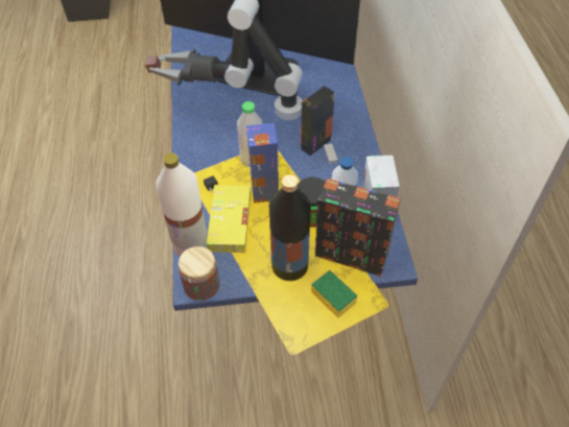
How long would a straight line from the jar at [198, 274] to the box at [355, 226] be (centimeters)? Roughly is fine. Roughly 35 centimeters.
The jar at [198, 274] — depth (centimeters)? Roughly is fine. It's roughly 131 centimeters from the lens.
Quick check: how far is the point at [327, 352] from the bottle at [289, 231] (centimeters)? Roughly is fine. My estimate is 118 centimeters.
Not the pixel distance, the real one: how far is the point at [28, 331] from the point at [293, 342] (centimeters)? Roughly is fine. Roughly 148 centimeters.
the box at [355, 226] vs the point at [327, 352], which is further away The more distant is the point at [327, 352].
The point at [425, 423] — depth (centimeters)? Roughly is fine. The camera is 216 centimeters from the point at [425, 423].
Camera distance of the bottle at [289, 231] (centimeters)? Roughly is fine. Maybe 126 centimeters.
